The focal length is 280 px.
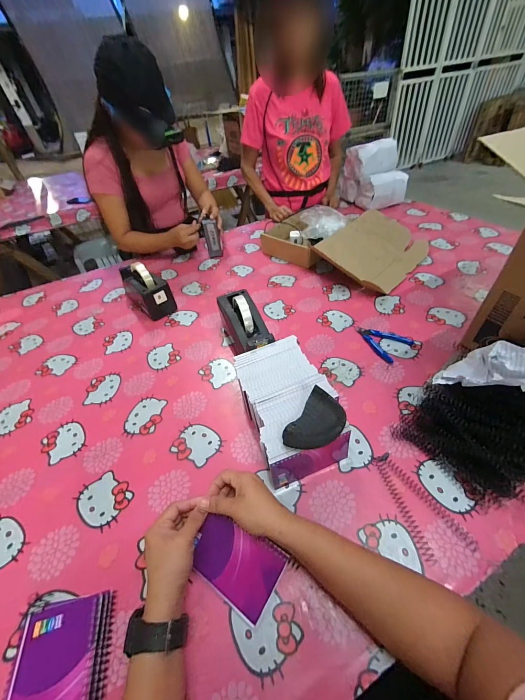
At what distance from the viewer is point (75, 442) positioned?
0.525m

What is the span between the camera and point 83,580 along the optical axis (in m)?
0.378

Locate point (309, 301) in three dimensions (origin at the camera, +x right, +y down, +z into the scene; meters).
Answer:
(0.129, -0.133, 0.768)

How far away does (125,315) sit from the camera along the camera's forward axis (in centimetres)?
80.7

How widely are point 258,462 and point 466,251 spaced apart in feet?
3.029

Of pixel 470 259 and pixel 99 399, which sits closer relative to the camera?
pixel 99 399

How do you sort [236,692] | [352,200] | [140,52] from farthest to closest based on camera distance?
[352,200] → [140,52] → [236,692]

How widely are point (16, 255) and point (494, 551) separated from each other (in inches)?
95.97

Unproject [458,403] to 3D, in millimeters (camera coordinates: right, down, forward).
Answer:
(310, 84, 439)

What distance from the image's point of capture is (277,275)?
882 millimetres

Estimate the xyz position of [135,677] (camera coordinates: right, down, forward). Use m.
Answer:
(-0.123, 0.315, 0.268)

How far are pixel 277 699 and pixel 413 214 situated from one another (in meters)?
1.359

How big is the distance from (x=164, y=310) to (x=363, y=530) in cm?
66.0

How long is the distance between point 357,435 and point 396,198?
3.552 feet

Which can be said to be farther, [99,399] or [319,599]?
[99,399]

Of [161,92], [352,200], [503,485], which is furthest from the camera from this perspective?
[352,200]

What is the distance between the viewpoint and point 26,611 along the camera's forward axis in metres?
0.355

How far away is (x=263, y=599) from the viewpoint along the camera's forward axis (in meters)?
0.342

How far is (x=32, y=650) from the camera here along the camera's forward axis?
0.310 metres

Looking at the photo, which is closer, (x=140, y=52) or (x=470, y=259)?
(x=140, y=52)

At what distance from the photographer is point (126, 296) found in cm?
86.6

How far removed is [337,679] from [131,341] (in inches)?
27.83

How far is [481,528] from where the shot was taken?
38.0 centimetres
